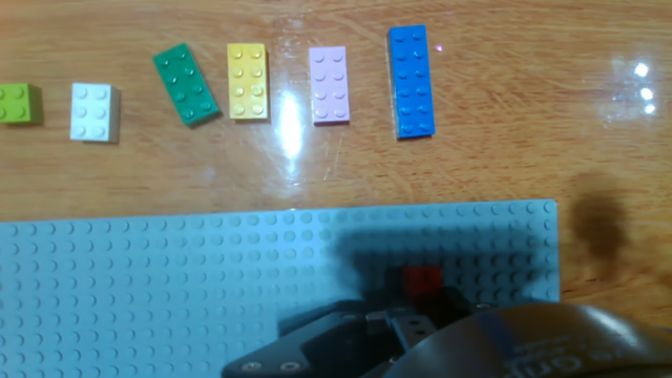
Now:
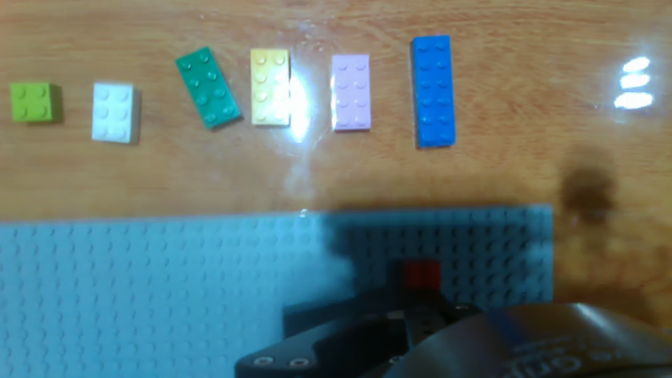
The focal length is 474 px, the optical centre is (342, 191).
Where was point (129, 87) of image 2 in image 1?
[107, 86]
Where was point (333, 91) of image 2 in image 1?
[311, 85]
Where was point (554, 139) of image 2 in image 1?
[536, 126]
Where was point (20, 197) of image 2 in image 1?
[1, 200]
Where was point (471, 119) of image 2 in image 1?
[452, 109]
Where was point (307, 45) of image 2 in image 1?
[284, 40]
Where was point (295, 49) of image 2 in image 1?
[272, 44]
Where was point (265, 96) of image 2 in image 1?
[242, 90]
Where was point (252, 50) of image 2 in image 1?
[229, 45]
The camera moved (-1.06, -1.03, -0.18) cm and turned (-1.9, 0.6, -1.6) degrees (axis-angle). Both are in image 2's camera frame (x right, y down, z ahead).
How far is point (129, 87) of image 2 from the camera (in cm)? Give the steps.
In image 1: (107, 86)
Lens distortion: small
With the camera's turn undone = (107, 86) rotated by (1.9, -0.6, 1.6) degrees = (102, 62)
Disparity in x = 102 - 129 = -27 px
Pixels from centre = 102 - 342 = -240 px
Depth = (focal length * move right - pixels from centre * move ahead) / disparity = (474 * (-1.06) - (-240) * (-0.18)) / (-27) = (-502.44 - 43.2) / (-27) = -545.64 / (-27) = 20.2 cm
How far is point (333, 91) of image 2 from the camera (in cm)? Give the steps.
In image 1: (311, 85)
Lens distortion: small
With the camera's turn undone = (311, 85) rotated by (1.9, -0.6, 1.6) degrees = (309, 67)
Disparity in x = 309 - 333 = -24 px
Pixels from centre = 309 - 342 = -33 px
Depth = (focal length * move right - pixels from centre * move ahead) / disparity = (474 * (-1.06) - (-33) * (-0.18)) / (-24) = (-502.44 - 5.94) / (-24) = -508.38 / (-24) = 21.2 cm
